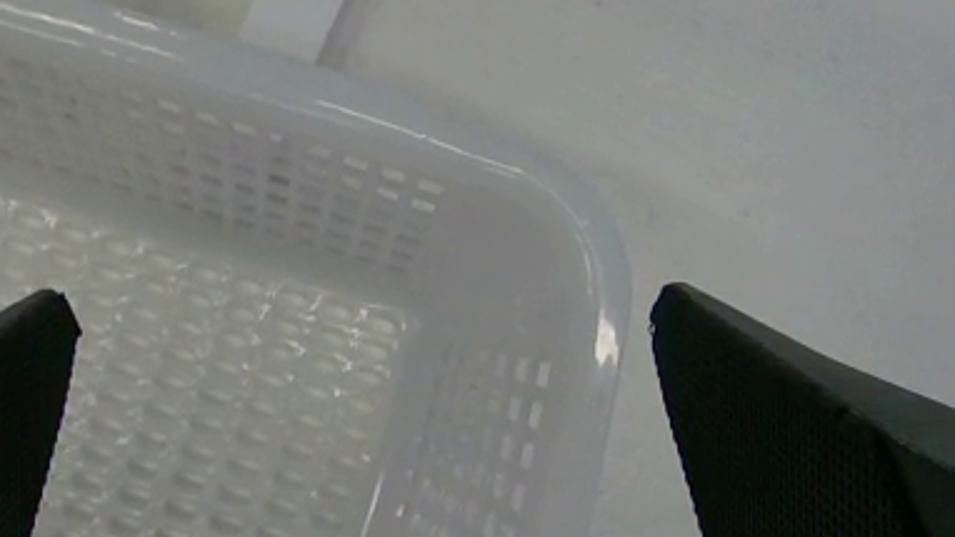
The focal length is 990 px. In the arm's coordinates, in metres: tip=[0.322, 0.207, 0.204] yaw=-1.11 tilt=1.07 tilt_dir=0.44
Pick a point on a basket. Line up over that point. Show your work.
Basket: at (348, 303)
Spot straight below the gripper: (353, 329)
Gap right in the image ≈ -0.001 m
Gap up in the image ≈ 0.008 m
Image right, in the arm's axes = (cos(yaw), sin(yaw)) = (cos(-1.11), sin(-1.11)) = (0.445, -0.896)
Image up, in the arm's axes = (-sin(yaw), cos(yaw)) = (0.896, 0.445)
Move = gap right · image right + gap up · image up = -0.001 · (0.445, -0.896) + 0.008 · (0.896, 0.445) = (0.007, 0.004) m
Target = tip + move = (0.322, 0.207) + (0.007, 0.004) = (0.329, 0.211) m
Distance to move = √(0.007² + 0.004²) = 0.008 m
Lined up before the move (within 0.02 m)? 0.008 < 0.02, so yes
